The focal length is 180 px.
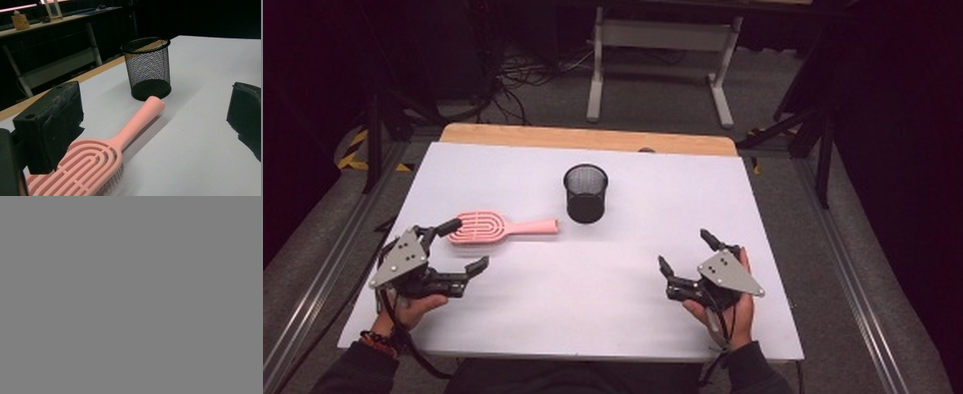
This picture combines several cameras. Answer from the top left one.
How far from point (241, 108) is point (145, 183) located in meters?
0.15

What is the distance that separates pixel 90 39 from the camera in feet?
6.23

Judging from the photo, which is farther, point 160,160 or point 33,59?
point 33,59

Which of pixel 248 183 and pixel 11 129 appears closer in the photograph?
pixel 248 183

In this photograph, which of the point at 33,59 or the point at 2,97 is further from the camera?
the point at 33,59

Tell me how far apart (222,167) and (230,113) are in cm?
13.8

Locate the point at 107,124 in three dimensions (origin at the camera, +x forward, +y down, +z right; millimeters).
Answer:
(302, 45, -38)

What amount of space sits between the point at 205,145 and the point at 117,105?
18.1 cm

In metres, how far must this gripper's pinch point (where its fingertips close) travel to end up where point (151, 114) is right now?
0.15

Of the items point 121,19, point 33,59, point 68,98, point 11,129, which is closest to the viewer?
point 68,98

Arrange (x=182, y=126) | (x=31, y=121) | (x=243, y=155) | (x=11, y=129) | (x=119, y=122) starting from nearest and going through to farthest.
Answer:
(x=31, y=121)
(x=243, y=155)
(x=182, y=126)
(x=119, y=122)
(x=11, y=129)

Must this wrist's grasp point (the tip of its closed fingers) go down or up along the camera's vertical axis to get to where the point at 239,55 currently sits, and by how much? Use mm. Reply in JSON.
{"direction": "up", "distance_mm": 118}

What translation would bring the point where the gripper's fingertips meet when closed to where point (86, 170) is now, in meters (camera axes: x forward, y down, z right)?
(0.079, 0.075, -0.065)

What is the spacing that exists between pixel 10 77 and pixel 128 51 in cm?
154.6

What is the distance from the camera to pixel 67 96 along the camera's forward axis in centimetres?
8.5

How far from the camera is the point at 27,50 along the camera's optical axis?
5.259ft

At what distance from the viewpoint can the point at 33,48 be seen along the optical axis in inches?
64.26

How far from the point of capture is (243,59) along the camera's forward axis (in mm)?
430

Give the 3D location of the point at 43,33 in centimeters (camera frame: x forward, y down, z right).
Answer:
(105.6, -37.0, -49.9)

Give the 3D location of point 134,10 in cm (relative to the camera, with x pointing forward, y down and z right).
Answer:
(143.3, -71.1, 3.2)

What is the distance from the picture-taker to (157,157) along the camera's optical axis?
223 mm

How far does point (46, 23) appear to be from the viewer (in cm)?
127.3

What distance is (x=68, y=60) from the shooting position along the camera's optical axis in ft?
5.95

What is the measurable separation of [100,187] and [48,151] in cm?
13.2

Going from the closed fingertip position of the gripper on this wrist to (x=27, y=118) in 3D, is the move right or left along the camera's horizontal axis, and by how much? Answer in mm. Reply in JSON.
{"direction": "left", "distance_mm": 56}

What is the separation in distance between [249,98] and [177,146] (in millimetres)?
171

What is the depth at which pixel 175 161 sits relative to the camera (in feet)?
0.70
